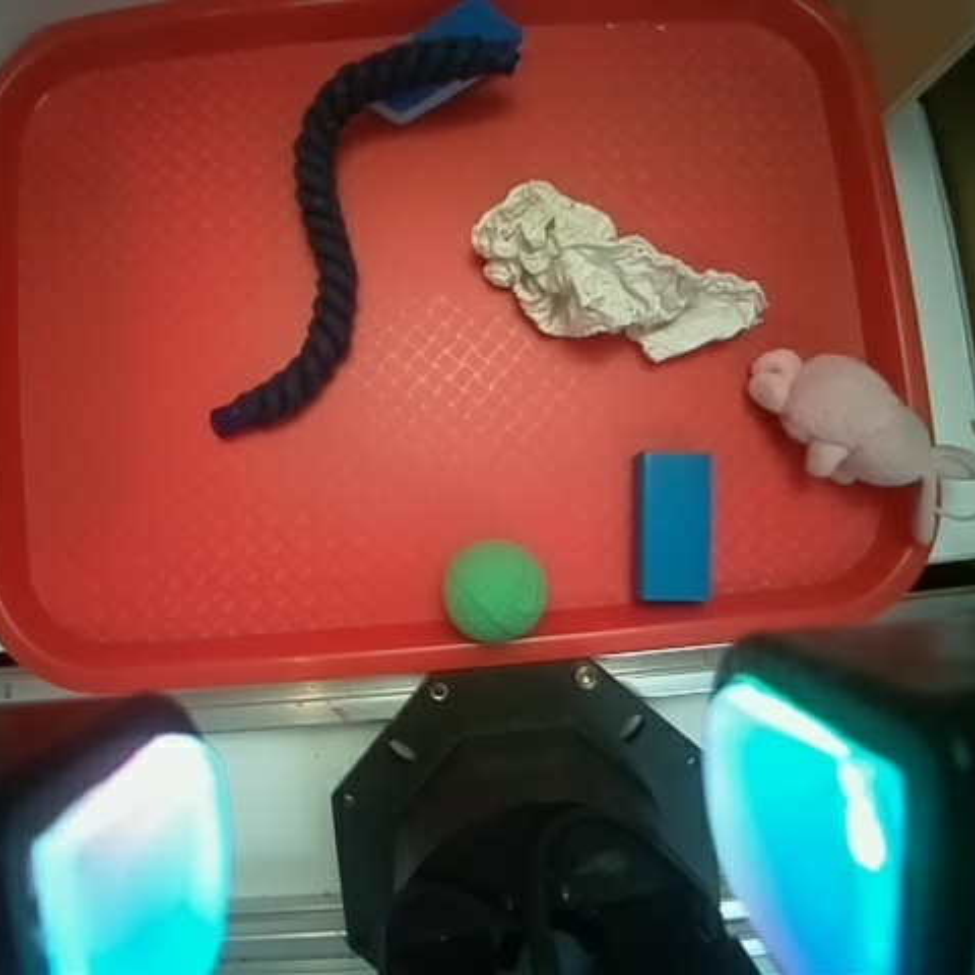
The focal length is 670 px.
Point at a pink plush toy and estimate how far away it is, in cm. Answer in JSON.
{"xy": [852, 421], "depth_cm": 25.2}
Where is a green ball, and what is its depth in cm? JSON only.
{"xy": [496, 588], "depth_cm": 24.8}
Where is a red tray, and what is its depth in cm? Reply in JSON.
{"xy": [120, 549], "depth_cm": 27.6}
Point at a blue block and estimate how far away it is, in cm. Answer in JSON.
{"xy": [673, 529], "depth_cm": 26.9}
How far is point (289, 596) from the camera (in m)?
0.277
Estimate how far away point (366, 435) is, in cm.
28.2
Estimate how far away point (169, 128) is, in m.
0.289
